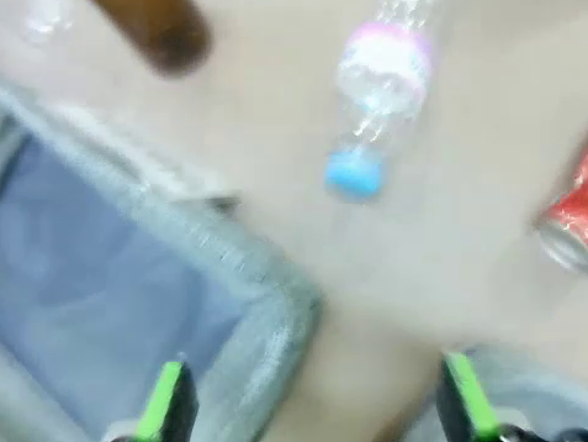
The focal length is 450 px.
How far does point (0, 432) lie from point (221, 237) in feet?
0.768

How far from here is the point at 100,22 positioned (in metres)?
0.327

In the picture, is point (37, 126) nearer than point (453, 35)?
Yes

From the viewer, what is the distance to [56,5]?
34.0 centimetres

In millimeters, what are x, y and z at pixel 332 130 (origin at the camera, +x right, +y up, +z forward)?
(25, 59, 286)

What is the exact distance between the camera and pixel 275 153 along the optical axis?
0.946ft

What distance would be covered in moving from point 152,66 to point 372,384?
0.855 ft

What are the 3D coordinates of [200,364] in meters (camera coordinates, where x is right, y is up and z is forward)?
(-0.059, -0.090, 0.267)

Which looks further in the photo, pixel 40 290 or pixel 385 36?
pixel 40 290

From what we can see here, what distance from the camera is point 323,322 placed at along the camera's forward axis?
0.880 ft

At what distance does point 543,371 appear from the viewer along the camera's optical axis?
242 millimetres

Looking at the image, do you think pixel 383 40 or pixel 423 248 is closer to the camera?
pixel 383 40

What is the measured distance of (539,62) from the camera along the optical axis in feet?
0.908

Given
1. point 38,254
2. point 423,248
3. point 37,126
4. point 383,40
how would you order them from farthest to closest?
point 38,254, point 423,248, point 383,40, point 37,126

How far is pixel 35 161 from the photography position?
30.8 centimetres

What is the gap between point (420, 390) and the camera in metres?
0.252

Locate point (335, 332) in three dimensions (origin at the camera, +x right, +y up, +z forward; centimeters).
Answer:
(2.5, -6.8, 26.6)

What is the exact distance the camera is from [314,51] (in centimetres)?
29.7

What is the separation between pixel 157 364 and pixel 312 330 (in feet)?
0.346

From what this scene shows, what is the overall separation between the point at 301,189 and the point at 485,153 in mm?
122

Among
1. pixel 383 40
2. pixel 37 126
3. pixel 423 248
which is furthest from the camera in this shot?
pixel 423 248

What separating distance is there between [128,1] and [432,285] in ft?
0.800

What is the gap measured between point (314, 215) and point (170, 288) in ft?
0.339
